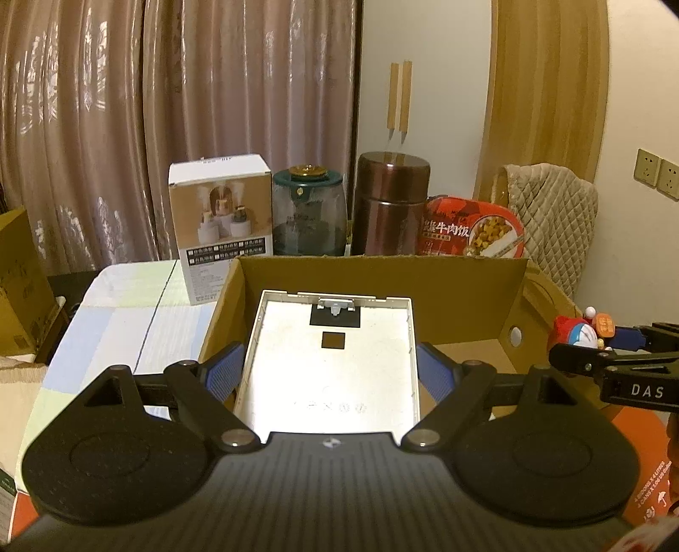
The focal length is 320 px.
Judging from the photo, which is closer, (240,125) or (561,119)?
(561,119)

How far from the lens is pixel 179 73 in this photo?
3.131ft

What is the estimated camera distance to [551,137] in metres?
0.569

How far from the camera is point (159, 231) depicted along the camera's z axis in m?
1.231

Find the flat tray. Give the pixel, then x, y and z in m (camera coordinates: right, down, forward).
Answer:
(331, 361), at (0.000, 0.045, 0.151)

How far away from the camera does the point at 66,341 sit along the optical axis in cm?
32.5

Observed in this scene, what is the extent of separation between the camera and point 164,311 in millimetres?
411

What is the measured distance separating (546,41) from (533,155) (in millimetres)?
287

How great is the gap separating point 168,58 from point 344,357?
1.300 m

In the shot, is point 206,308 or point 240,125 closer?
point 206,308

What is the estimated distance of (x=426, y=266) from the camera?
0.317m

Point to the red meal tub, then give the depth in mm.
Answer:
(471, 229), 504 mm

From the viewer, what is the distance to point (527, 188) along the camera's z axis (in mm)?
555

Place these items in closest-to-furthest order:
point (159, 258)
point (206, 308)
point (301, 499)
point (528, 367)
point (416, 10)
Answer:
point (301, 499)
point (528, 367)
point (206, 308)
point (416, 10)
point (159, 258)

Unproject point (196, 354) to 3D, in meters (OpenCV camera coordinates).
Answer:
(-0.163, 0.103, 0.350)

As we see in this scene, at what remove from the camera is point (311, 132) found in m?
1.259

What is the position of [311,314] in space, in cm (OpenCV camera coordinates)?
(-1.1, 2.5, 17.2)

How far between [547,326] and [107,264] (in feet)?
5.485

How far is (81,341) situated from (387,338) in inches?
16.61
